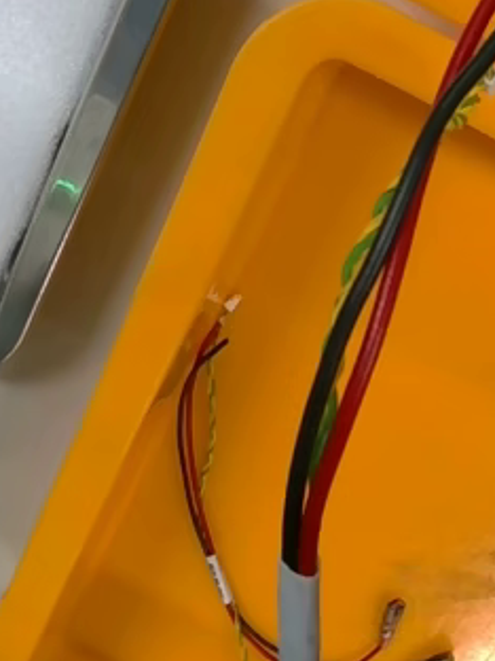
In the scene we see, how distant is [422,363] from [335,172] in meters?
0.071

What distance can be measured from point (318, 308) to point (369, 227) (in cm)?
3.4

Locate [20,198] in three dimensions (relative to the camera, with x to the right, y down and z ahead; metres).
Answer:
(-0.074, -0.044, 0.276)

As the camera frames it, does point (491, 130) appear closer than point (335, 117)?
Yes

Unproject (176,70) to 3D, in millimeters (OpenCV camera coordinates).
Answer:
(-22, -83, 264)

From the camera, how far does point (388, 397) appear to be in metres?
0.289

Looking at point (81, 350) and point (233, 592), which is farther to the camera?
point (233, 592)

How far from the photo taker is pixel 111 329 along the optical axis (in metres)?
0.305

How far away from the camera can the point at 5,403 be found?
0.326 m

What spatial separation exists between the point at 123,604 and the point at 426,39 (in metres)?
0.258

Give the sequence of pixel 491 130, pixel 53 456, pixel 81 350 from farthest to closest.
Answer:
pixel 53 456 > pixel 81 350 > pixel 491 130

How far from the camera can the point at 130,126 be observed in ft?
0.899

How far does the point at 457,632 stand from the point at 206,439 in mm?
123

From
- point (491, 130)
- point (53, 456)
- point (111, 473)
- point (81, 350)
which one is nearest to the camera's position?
point (491, 130)

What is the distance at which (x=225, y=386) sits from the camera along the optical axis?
0.299 metres

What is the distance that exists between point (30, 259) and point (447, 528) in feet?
0.571

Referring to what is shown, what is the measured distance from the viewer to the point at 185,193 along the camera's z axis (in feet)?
0.681

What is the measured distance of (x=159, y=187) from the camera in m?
0.280

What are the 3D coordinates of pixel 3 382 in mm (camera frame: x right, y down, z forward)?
(-92, 19, 322)

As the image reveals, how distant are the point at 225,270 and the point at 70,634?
0.635 ft

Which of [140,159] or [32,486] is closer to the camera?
[140,159]

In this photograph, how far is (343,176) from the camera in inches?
10.39

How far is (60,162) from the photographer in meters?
0.249
